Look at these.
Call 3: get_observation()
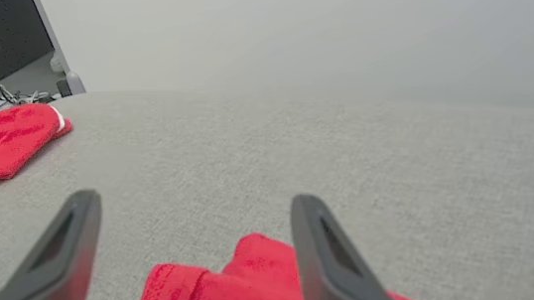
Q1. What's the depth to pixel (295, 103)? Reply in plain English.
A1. The depth of pixel (295, 103) is 0.439 meters.

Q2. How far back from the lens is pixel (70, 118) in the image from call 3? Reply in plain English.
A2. Seen from the camera, pixel (70, 118) in the image from call 3 lies at a depth of 0.515 meters.

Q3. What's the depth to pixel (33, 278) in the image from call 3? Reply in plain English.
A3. From where the picture was taken, pixel (33, 278) in the image from call 3 is about 0.075 meters away.

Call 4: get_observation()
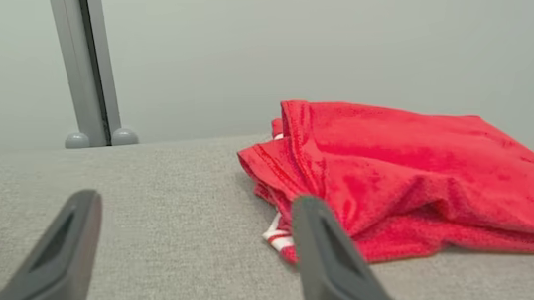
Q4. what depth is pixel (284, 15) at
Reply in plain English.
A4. The estimated depth of pixel (284, 15) from the camera is 0.661 meters.

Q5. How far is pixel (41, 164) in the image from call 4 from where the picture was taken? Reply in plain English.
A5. The z-distance from the camera to pixel (41, 164) in the image from call 4 is 0.392 meters.

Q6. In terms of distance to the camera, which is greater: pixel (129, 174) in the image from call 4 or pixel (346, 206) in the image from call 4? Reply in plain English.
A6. Of pixel (129, 174) in the image from call 4 and pixel (346, 206) in the image from call 4, the more remote from the camera is pixel (129, 174) in the image from call 4.

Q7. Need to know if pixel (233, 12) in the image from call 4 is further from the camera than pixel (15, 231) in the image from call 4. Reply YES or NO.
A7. YES

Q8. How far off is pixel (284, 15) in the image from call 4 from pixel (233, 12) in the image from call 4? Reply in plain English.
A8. Between pixel (233, 12) in the image from call 4 and pixel (284, 15) in the image from call 4, the distance is 0.070 meters.

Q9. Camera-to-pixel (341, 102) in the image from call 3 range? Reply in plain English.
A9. The photo places pixel (341, 102) in the image from call 3 at a depth of 0.428 meters.

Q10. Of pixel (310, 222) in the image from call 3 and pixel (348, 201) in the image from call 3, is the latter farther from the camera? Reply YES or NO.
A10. YES

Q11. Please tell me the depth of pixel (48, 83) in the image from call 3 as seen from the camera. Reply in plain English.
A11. Seen from the camera, pixel (48, 83) in the image from call 3 lies at a depth of 1.688 meters.

